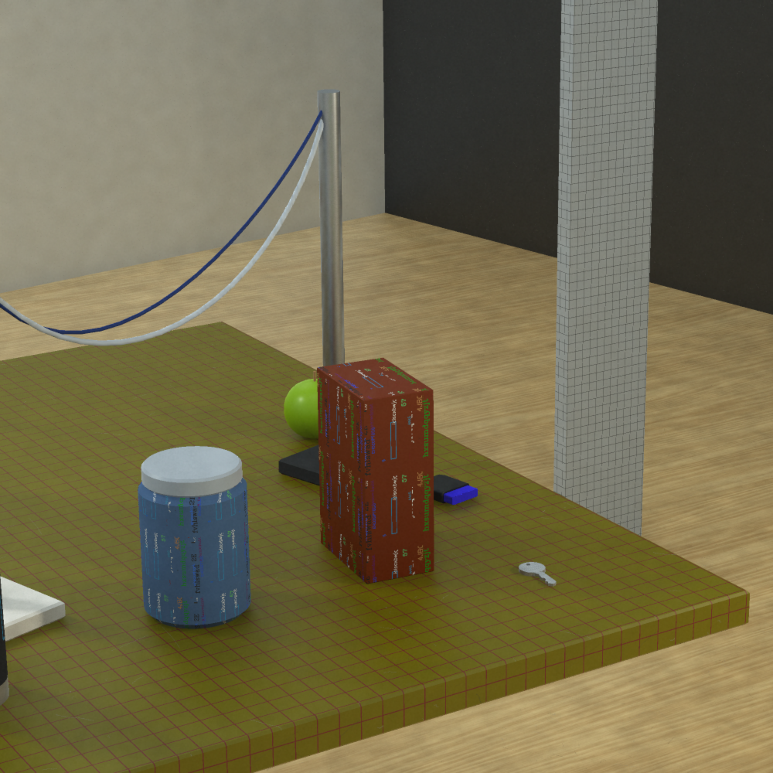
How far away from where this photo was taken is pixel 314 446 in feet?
6.375

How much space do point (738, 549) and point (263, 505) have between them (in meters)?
1.714

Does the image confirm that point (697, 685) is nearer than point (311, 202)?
Yes

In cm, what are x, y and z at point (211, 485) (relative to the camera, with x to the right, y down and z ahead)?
(-13.3, 7.6, 155.9)

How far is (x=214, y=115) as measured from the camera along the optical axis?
17.205ft

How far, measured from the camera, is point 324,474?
5.656 ft

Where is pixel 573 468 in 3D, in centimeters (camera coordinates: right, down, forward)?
(30.3, 13.2, 332.1)

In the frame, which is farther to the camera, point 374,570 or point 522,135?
point 522,135

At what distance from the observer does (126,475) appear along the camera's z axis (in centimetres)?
191.6

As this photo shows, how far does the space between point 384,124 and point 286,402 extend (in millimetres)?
3703

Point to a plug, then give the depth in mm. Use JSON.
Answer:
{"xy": [452, 490], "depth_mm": 1844}

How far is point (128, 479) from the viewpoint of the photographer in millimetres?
1906

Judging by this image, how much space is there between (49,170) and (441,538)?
3.377m

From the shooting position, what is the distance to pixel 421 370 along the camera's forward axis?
4.337 metres

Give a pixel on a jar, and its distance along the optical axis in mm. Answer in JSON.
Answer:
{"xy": [194, 537], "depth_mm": 1564}

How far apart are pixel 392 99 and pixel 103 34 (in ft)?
3.055

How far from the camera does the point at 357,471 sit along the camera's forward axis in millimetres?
1655

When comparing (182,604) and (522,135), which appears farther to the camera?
(522,135)

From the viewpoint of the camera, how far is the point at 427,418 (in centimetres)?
165.1
